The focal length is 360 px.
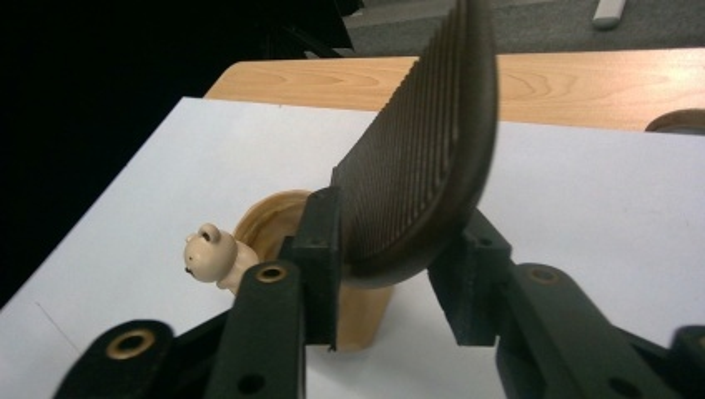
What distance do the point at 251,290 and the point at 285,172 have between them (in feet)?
0.91

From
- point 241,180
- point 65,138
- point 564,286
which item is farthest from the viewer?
point 65,138

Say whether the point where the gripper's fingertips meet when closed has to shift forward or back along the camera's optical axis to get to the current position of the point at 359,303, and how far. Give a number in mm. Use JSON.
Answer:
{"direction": "forward", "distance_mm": 74}

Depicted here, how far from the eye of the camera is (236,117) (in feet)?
1.39

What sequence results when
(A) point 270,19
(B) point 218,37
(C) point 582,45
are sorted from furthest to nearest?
(A) point 270,19 > (B) point 218,37 > (C) point 582,45

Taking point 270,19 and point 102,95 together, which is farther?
point 270,19

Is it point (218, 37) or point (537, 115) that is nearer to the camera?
point (537, 115)

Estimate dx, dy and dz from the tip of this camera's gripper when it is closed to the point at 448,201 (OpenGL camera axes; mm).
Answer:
(6, 6, 56)

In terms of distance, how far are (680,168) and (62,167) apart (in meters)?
1.18

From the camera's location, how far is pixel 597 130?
0.23 meters

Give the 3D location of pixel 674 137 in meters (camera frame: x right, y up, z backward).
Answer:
(0.190, 0.037, -0.212)

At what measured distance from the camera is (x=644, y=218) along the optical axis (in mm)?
194

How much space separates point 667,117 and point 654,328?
154 millimetres

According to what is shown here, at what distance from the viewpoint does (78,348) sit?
0.32 meters

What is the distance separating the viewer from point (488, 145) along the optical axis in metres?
0.05

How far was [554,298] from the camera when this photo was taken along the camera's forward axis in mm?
64

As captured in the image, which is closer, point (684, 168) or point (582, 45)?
point (684, 168)

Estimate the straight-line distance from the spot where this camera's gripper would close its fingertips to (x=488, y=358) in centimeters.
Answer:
12.4

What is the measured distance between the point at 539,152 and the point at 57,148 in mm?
1101

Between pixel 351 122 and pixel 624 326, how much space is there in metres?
0.25

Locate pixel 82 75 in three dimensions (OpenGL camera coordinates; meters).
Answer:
(-0.701, 0.321, -0.933)

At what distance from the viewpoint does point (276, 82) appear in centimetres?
47.7

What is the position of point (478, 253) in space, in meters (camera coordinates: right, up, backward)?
(0.025, -0.011, -0.073)

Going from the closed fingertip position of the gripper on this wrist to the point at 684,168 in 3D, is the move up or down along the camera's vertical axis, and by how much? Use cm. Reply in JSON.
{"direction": "up", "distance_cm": 2.3}

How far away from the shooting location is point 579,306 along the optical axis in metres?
0.06

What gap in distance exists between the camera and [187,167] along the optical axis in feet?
1.34

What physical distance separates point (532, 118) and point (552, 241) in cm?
12.0
